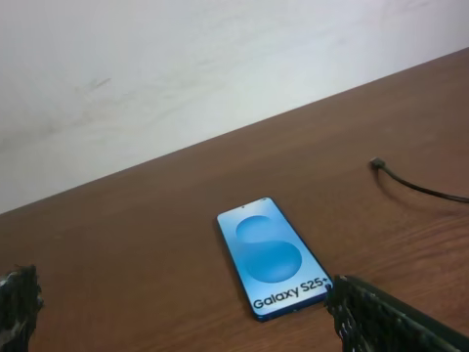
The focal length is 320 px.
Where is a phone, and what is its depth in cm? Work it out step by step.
Pixel: (284, 278)
Endpoints: (236, 270), (304, 244)
Size in the image = √((304 - 236)² + (270 - 244)²) = 73 px
Actual size ≈ 7.4 cm
Distance = focal length × actual size / size in the image = 320 × 7.4 / 73 = 32.4 cm
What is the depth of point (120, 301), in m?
0.344
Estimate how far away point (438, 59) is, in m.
0.646
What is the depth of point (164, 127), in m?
0.619
